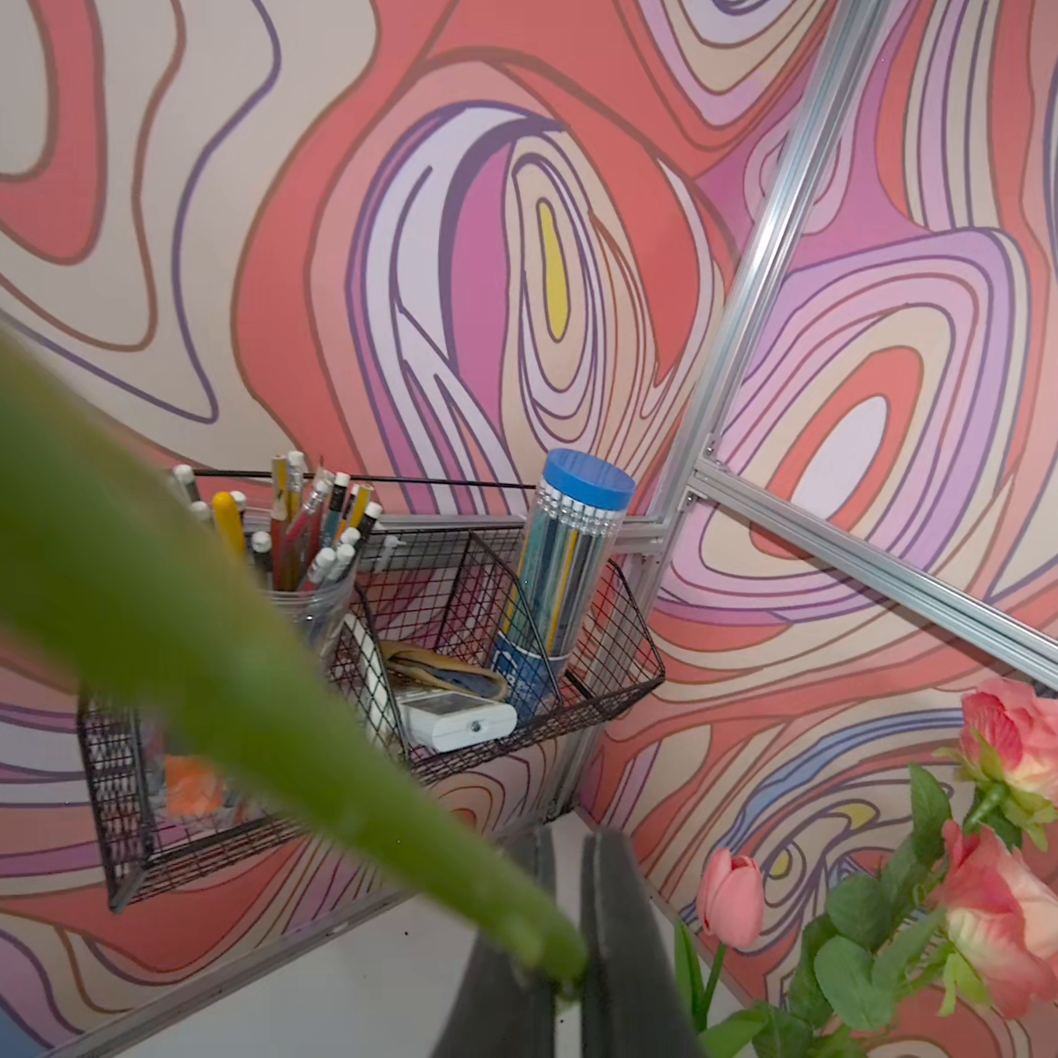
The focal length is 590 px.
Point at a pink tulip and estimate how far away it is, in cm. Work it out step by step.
Position in the image: (728, 897)
Edges: (698, 890), (764, 908)
Size in pixels = √((764 - 698)² + (908 - 890)²) = 68 px
Physical size ≈ 3.9 cm
Depth = focal length · physical size / size in pixels = 590 · 3.9 / 68 = 33.8 cm
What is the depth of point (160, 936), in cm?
49.2
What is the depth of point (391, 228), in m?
0.373
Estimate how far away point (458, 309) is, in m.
0.428
